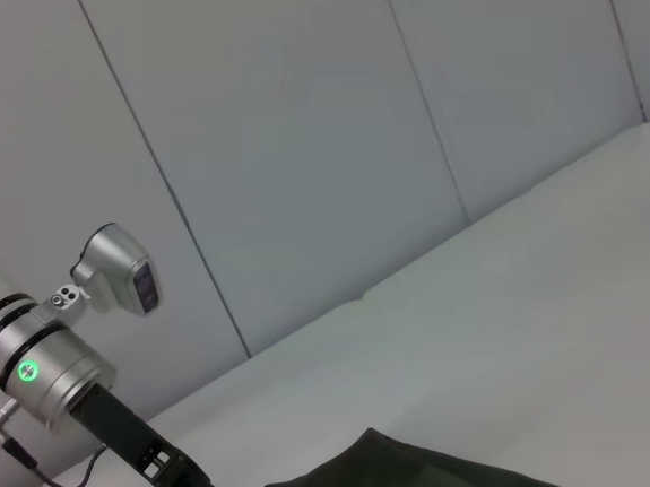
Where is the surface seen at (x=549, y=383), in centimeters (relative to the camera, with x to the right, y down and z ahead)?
(16.8, 10.5, 51.6)

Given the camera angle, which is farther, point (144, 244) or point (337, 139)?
point (337, 139)

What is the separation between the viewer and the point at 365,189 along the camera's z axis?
3.086ft

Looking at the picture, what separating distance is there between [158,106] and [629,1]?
74.6 cm

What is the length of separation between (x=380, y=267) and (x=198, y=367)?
0.285m

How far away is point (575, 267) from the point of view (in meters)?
0.705

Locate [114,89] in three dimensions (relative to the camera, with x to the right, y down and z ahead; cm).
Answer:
(-24.1, -17.7, 79.3)

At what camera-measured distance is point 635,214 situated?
0.774 metres

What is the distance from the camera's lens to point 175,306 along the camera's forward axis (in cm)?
83.2

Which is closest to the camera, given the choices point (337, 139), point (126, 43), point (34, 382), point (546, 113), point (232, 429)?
point (34, 382)

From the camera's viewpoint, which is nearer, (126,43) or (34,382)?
(34,382)

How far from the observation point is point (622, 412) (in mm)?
448

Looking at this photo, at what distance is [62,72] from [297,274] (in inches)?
14.48

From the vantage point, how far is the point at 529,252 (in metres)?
0.798

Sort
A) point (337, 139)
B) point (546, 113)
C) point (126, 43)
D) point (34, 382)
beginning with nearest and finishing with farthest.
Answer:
point (34, 382)
point (126, 43)
point (337, 139)
point (546, 113)

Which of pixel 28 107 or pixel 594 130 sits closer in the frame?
pixel 28 107

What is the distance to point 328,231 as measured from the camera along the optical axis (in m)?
0.917

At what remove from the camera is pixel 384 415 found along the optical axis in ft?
1.892

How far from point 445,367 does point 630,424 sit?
0.650ft

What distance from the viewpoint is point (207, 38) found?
83.7cm

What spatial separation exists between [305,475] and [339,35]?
605mm

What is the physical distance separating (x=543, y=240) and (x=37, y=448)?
2.064 ft

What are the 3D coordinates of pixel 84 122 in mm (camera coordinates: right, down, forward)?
(-272, -137, 780)
